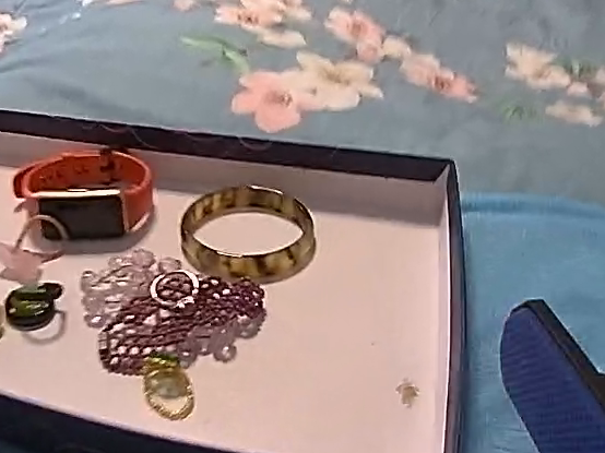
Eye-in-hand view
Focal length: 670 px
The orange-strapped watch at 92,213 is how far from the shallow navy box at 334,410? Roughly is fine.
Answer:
15 cm
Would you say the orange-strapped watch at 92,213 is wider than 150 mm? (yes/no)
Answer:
no
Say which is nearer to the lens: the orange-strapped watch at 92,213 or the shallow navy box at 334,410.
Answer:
the shallow navy box
